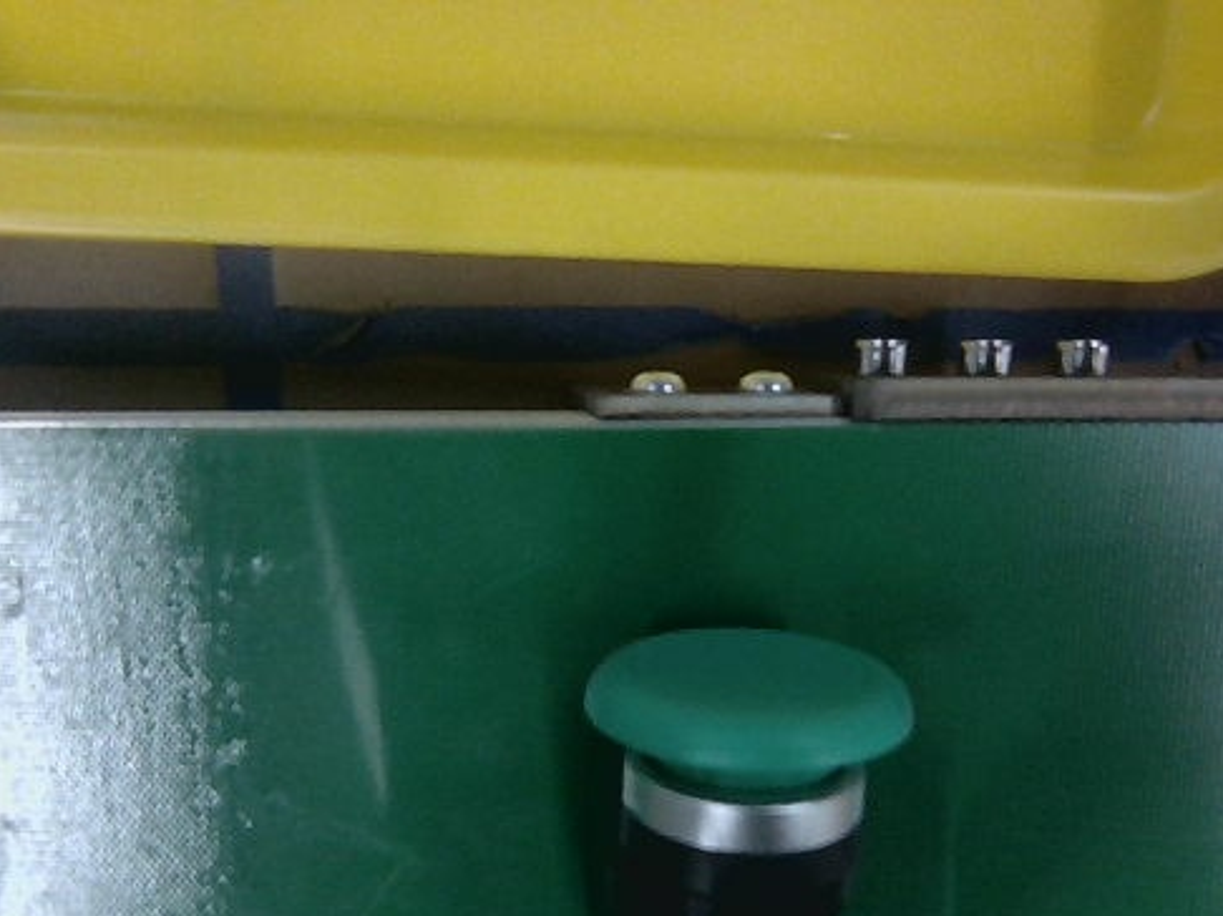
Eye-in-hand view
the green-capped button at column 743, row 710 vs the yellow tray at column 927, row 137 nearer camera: green-capped button
